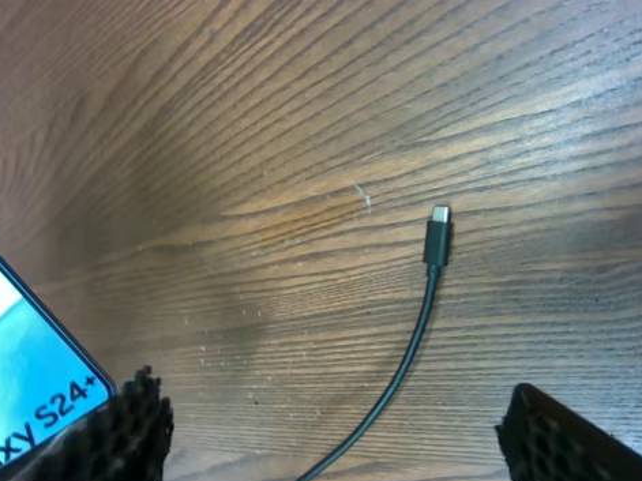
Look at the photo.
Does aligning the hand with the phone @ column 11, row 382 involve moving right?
No
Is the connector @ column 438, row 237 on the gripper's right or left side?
Right, as far as I can tell.
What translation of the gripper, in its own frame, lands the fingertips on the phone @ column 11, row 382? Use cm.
It's 13.2cm to the left, 5.1cm down and 6.2cm forward.
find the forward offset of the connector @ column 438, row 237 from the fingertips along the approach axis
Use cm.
That'd be 11.2cm.
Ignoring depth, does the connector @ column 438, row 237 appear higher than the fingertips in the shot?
Yes.
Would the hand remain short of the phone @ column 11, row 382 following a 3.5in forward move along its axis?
No
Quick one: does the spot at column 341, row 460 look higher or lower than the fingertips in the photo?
The spot at column 341, row 460 is lower in the photo.
